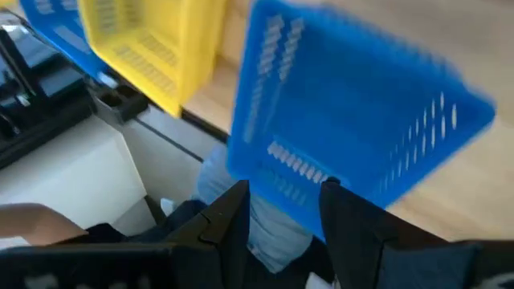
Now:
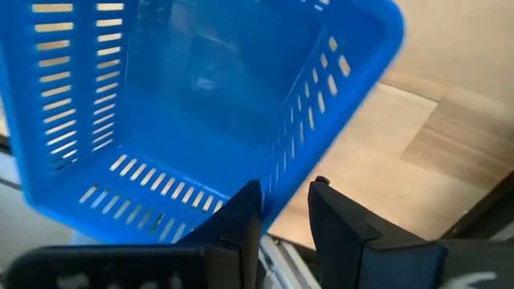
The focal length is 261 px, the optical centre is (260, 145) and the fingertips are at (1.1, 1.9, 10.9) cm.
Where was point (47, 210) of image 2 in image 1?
[238, 173]
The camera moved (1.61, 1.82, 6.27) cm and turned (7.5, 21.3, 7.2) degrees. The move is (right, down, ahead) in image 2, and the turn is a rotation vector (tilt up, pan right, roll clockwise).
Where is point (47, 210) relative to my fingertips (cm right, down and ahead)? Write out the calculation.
Match in image 1: (238, 173)
Lens distortion: small
Corrected for the turn = (238, 173) rotated by (-7.5, -21.3, -7.2) degrees = (137, 223)
Shift in x = 137 - 47 = 90 px
Pixels from centre = 137 - 260 = -123 px
Depth = (focal length * move right - pixels from centre * move ahead) / shift = (261 * 1.61 - (-123) * 6.27) / 90 = (420.21 - (-771.21)) / 90 = 1191.42 / 90 = 13.2 cm
Right of the camera: about -10.9 cm
Down from the camera: about 3.4 cm
Offset = (right, down, depth) - fingertips = (-10.9, 3.4, 13.2) - (1.1, 1.9, 10.9) = (-12.0, 1.5, 2.3) cm
Would closing now pinch that exact spot? no
